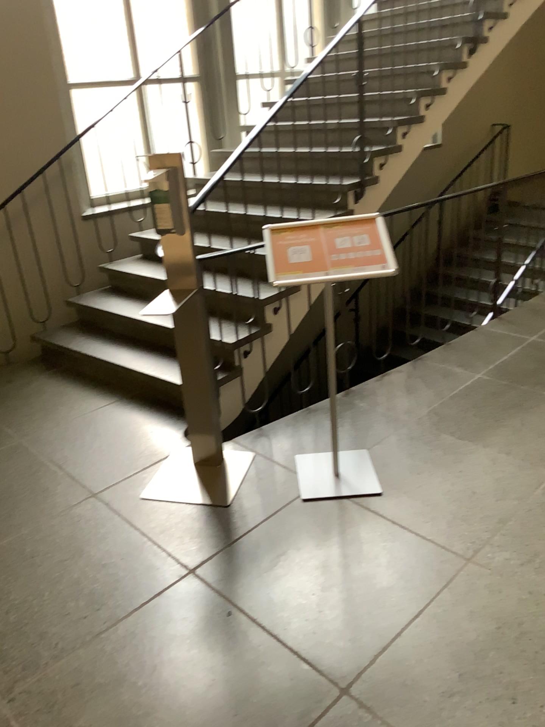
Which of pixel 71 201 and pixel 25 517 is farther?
pixel 71 201

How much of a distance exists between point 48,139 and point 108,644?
139 inches

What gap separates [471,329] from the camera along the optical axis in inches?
157

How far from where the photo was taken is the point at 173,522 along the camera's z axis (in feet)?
7.75

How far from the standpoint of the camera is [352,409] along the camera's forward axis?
312 centimetres

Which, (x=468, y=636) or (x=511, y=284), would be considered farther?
(x=511, y=284)

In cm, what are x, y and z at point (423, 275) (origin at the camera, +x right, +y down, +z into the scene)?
(91, -48, 362)

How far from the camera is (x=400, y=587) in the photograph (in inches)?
77.6

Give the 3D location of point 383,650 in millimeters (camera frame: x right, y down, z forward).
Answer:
(326, 858, 1752)

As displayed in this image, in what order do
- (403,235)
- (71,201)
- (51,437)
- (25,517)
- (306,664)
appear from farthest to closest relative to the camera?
(71,201), (403,235), (51,437), (25,517), (306,664)

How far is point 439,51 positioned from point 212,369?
2.98m

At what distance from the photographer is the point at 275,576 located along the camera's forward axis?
6.75 ft

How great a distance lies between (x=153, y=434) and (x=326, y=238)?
4.66ft

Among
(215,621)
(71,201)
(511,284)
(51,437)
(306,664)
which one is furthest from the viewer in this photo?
(71,201)

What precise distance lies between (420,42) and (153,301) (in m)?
2.49

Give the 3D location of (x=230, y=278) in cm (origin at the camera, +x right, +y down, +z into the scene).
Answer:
(-26, -48, 375)

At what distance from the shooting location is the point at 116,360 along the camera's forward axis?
3533mm

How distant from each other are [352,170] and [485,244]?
999 mm

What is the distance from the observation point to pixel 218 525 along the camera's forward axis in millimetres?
2332

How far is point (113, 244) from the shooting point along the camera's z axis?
4816 mm

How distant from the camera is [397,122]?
4.36m

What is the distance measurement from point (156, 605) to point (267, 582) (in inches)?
14.6

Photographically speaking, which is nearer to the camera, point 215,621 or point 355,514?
point 215,621
